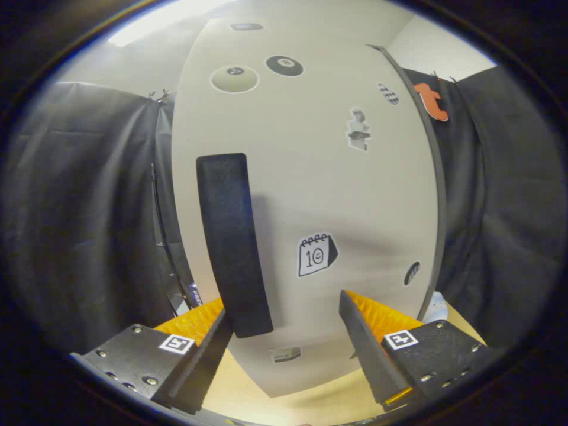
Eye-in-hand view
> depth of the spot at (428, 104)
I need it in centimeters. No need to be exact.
58
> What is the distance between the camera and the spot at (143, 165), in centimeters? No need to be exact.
74
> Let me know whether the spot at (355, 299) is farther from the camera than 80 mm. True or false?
true
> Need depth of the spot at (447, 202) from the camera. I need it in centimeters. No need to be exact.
66
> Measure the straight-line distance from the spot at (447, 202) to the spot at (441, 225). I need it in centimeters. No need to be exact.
65
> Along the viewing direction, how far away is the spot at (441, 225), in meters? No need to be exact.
0.24
